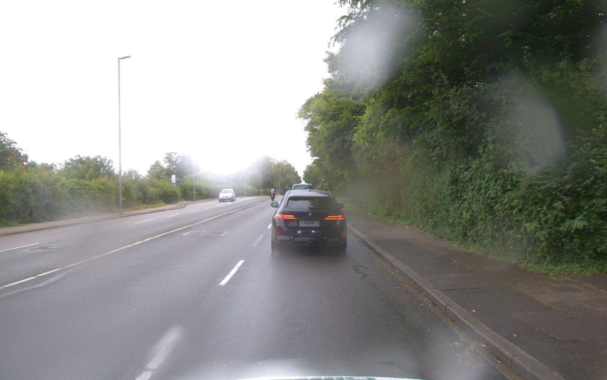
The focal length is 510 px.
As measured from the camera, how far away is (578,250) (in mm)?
8544

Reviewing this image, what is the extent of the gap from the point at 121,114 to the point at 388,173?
20.4m

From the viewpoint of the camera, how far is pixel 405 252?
38.7 feet

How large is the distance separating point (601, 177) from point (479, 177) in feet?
7.75

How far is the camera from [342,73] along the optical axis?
17429mm

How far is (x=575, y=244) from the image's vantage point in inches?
331

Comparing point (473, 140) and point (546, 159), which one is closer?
point (546, 159)

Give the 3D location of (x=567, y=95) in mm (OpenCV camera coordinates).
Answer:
(5520, -1864, 10881)

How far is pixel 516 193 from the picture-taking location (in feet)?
30.5

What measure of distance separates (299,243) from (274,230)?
638mm

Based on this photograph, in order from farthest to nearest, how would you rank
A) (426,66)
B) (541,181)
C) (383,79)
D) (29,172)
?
(29,172) > (383,79) > (426,66) > (541,181)

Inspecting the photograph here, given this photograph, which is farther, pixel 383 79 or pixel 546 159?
pixel 383 79

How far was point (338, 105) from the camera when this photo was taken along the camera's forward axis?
31883mm

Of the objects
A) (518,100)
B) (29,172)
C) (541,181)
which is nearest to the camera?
(541,181)

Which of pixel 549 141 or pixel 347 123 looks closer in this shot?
pixel 549 141

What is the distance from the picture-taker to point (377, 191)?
23745 mm

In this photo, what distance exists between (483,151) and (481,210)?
4.22 feet

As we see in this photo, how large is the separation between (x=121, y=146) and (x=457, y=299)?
102 ft

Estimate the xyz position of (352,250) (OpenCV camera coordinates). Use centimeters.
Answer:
(100, 137, 1160)

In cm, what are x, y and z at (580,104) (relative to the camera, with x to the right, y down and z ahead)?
(537, -154, 1008)

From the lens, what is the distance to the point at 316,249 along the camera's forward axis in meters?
11.6

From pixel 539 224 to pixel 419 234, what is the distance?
7.23 metres

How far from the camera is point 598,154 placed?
869 centimetres
